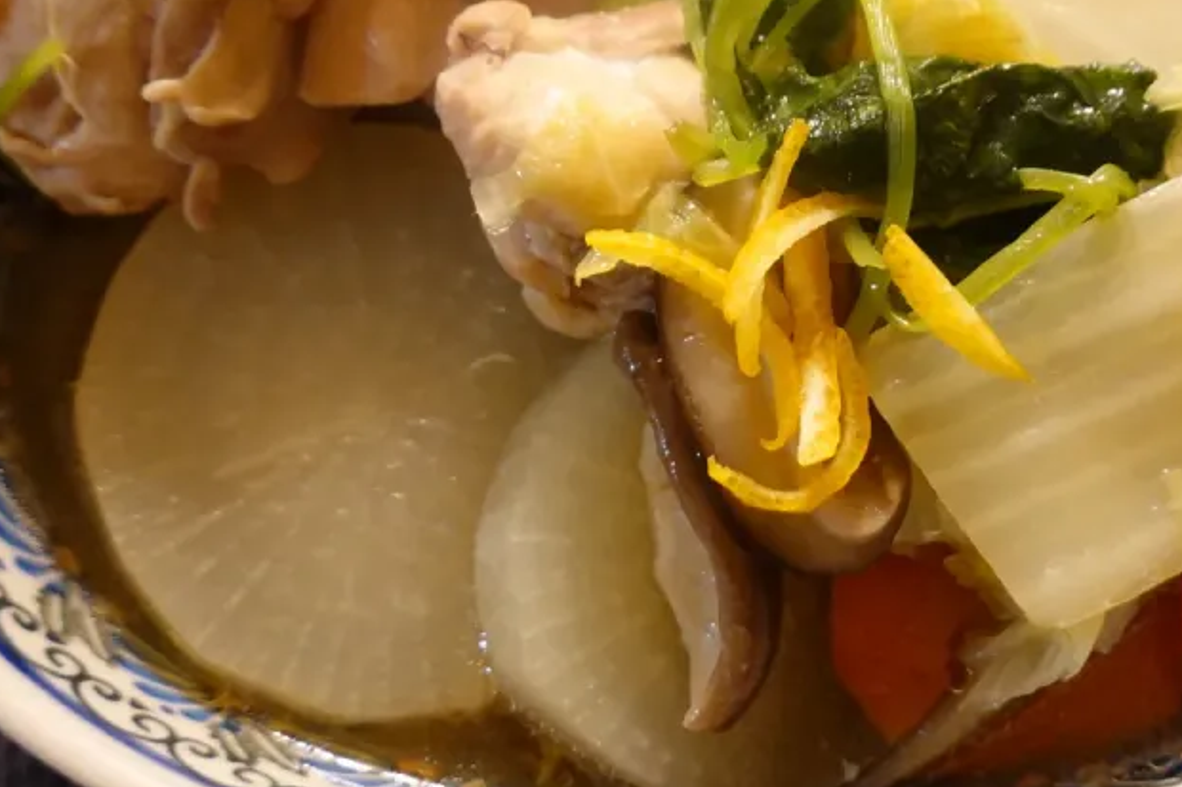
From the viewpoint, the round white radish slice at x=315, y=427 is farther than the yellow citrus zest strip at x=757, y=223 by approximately 3.9 centimeters.
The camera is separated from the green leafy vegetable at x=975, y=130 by 26.3 centimeters.
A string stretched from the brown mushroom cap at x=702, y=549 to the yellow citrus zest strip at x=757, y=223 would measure 4.0 centimeters.
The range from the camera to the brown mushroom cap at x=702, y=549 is 26.7 centimeters.
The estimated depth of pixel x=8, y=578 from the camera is 26.9 centimeters.
